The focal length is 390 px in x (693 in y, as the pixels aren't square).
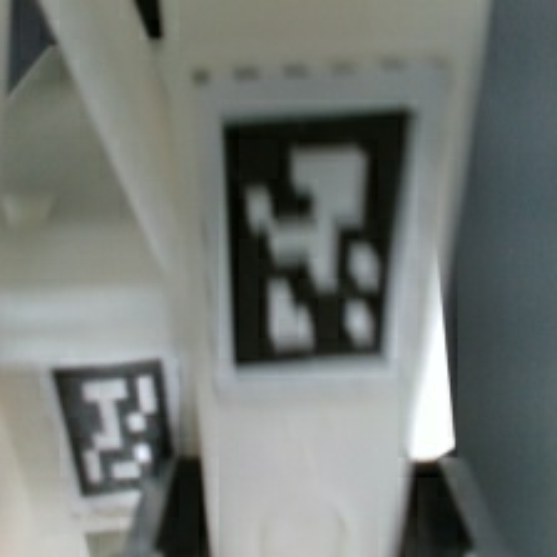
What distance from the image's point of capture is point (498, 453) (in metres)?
0.238

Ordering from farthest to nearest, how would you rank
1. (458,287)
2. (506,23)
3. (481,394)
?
(481,394)
(458,287)
(506,23)

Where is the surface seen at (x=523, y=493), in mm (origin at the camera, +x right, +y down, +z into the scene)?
(154, 79, 251)

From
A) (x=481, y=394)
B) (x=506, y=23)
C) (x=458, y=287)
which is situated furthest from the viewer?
(x=481, y=394)

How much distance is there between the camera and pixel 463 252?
189mm

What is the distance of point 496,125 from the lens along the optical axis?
170 millimetres

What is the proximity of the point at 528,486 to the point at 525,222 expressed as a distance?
4.57 inches

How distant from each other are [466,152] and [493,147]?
12mm

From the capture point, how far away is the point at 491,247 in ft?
0.622

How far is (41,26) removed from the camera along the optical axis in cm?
14.6

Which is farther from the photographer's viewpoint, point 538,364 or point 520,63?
point 538,364

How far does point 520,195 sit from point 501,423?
0.283 feet

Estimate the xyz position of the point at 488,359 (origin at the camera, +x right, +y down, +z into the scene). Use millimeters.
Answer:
(111, 26, 213)

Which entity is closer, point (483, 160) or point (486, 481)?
point (483, 160)

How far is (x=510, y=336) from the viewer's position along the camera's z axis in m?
0.209

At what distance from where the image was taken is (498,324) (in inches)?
8.09

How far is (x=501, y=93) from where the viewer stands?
0.542ft

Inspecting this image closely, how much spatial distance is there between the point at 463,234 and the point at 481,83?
0.041m

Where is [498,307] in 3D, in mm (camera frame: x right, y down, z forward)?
(110, 9, 202)

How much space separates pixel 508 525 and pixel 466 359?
9.9cm

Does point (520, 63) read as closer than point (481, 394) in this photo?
Yes

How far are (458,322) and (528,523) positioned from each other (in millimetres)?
123

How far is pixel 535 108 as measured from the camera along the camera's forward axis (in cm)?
16.9
